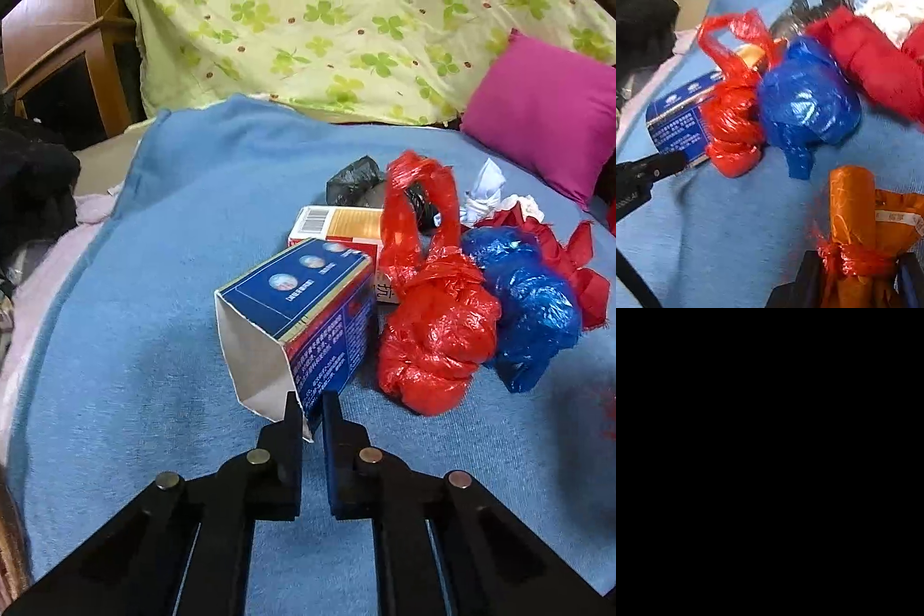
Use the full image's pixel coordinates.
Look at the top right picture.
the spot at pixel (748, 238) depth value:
205 mm.
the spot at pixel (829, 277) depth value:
103 mm.
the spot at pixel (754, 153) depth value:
238 mm.
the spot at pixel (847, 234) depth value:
106 mm.
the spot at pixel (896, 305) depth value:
94 mm.
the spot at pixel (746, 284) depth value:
182 mm.
